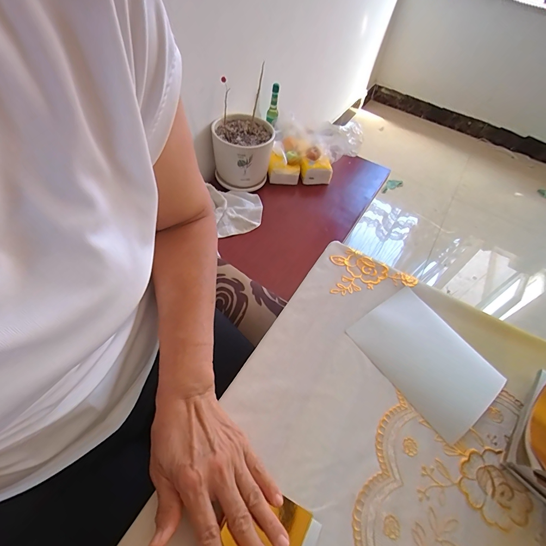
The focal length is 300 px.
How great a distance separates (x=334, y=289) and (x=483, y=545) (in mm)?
312

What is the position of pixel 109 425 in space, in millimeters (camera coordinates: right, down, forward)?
(-180, 168, 334)

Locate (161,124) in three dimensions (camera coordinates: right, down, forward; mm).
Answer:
(-87, -116, 236)

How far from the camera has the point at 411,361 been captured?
15.77 inches

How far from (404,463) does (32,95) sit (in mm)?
436

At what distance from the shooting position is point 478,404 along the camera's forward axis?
0.368 m

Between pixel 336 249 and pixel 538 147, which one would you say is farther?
pixel 538 147

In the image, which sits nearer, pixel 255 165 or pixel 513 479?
pixel 513 479

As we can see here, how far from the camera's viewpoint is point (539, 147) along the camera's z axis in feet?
4.664

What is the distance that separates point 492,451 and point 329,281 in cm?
27.7

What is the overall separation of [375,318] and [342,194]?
2.041 ft

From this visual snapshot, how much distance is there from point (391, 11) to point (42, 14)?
8.519ft

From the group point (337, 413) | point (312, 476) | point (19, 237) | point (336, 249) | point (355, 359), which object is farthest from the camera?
point (336, 249)

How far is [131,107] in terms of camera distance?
193 mm

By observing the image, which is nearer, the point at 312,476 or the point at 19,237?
the point at 19,237

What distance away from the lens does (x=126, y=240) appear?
0.234 metres

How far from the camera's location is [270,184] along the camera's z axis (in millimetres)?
948

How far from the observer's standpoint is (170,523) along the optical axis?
0.847ft

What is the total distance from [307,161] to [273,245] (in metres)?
0.320

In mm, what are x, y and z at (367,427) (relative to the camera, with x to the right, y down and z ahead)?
(109, 178, 349)

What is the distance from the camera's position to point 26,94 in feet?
0.504

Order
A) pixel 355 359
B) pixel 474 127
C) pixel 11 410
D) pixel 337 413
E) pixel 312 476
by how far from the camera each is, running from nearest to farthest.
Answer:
pixel 11 410 → pixel 312 476 → pixel 337 413 → pixel 355 359 → pixel 474 127

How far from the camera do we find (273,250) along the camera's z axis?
30.39 inches
